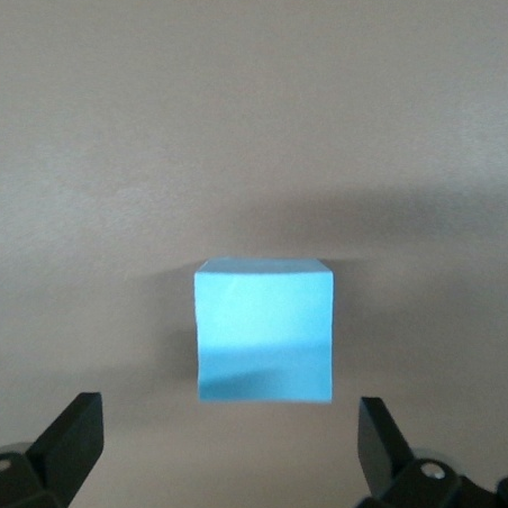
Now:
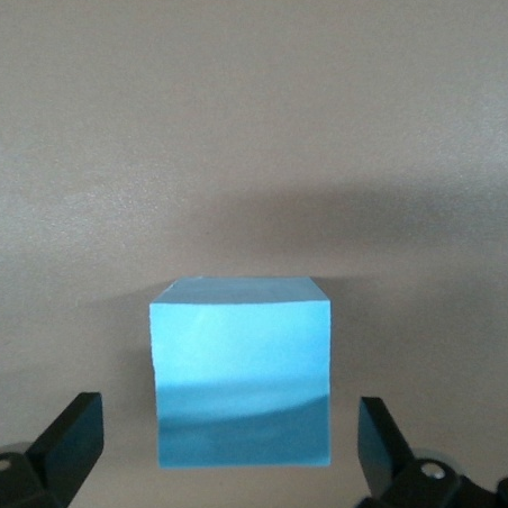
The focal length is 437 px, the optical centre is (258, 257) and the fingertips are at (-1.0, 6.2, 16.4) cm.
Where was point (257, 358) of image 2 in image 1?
[276, 318]
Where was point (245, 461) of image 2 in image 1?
[265, 398]
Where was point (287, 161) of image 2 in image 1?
[299, 163]
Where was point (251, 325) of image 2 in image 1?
[271, 291]
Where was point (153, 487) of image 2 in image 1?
[187, 446]
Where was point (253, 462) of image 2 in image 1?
[273, 398]
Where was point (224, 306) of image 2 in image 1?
[251, 275]
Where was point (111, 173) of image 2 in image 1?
[156, 172]
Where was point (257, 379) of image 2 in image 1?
[276, 334]
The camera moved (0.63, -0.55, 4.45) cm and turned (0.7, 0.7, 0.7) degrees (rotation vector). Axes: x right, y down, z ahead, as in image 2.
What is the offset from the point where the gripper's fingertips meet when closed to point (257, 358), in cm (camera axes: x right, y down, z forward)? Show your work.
Same point in image 1: (276, 318)
Lens distortion: small
With the camera's turn undone = (276, 318) rotated by (-0.7, -0.7, -0.7) degrees = (271, 323)
Shift in y = 323 - 358 = -35 px
Pixels from centre = 323 - 257 = 66 px
Depth = (focal length · move down - pixels from centre · move ahead) / shift = (437 · (-0.55) - 66 · 4.45) / (-35) = (-240.35 - 293.7) / (-35) = -534.05 / (-35) = 15.3 cm
Right of the camera = (x - centre x) · depth / focal length = (257 - 258) · 15.3 / 437 = 0.0 cm
Down from the camera = (y - centre y) · depth / focal length = (358 - 257) · 15.3 / 437 = 3.5 cm
From the fingertips = (right, down, depth) - fingertips = (0.0, 3.5, 15.3) - (-1.0, 6.2, 16.4) = (1.0, -2.7, -1.1) cm
Between the fingers? no
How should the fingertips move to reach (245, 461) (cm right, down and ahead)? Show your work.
Same point in image 1: (265, 398)
Lens distortion: small
With the camera's turn undone = (265, 398) rotated by (-0.7, -0.7, -0.7) degrees = (261, 404)
Shift in y = 404 - 461 = -57 px
Pixels from centre = 404 - 257 = 147 px
Depth = (focal length · move down - pixels from centre · move ahead) / shift = (437 · (-0.55) - 147 · 4.45) / (-57) = (-240.35 - 654.15) / (-57) = -894.5 / (-57) = 15.7 cm
Right of the camera = (x - centre x) · depth / focal length = (245 - 258) · 15.7 / 437 = -0.5 cm
Down from the camera = (y - centre y) · depth / focal length = (461 - 257) · 15.7 / 437 = 7.3 cm
From the fingertips = (right, down, depth) - fingertips = (-0.5, 7.3, 15.7) - (-1.0, 6.2, 16.4) = (0.5, 1.1, -0.7) cm
Between the fingers? maybe
